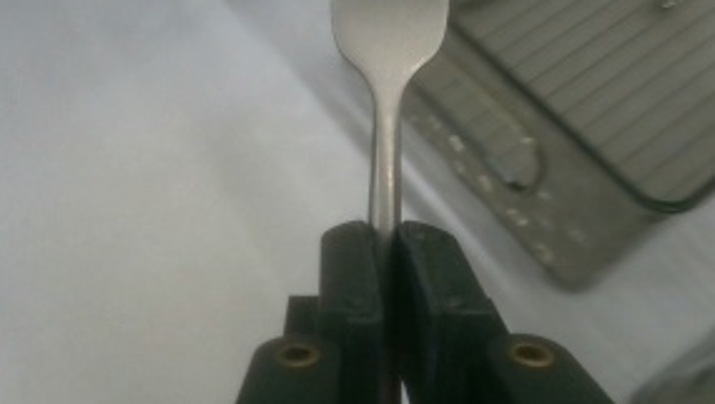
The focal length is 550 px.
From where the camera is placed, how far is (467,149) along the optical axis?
23.0 cm

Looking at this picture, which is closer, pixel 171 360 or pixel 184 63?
pixel 171 360

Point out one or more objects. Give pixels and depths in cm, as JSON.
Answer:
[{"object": "fork", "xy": [387, 41], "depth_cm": 11.8}]

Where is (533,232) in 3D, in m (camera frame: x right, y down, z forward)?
(0.067, 0.012, 0.210)

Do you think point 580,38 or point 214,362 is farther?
point 580,38

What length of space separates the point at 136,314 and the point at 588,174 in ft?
0.615

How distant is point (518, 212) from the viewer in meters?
0.214

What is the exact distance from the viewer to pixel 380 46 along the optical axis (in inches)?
4.64

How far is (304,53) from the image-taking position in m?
0.258

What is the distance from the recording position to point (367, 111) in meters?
0.243

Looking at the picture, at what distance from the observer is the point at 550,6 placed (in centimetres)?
25.8

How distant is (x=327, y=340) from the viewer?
7.2 centimetres

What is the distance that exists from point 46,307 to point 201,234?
6.8 centimetres

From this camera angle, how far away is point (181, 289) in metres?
0.211

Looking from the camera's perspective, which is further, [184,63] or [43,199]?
[184,63]

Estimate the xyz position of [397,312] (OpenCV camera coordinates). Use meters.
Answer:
(0.007, 0.018, 0.089)

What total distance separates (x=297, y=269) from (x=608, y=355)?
0.386 feet

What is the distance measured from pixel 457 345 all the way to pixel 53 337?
19.0 centimetres
